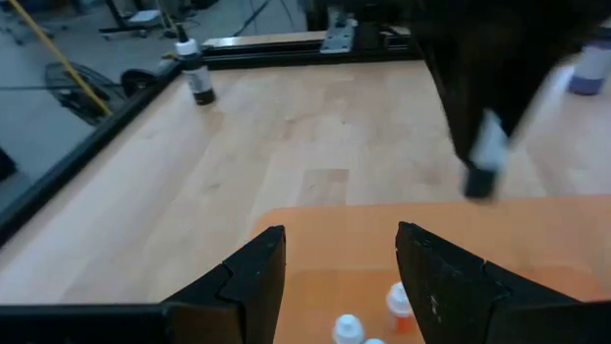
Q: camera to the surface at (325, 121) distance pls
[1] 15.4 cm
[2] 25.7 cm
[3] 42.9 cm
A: 3
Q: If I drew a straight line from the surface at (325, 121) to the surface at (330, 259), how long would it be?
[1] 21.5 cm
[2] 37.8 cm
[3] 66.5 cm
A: 1
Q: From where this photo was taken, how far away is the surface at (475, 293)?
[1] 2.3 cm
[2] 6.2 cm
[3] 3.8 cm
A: 2
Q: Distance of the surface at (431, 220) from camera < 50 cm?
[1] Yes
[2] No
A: 1
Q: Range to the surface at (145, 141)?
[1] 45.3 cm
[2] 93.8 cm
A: 1
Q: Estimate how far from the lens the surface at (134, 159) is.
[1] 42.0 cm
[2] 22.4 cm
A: 1
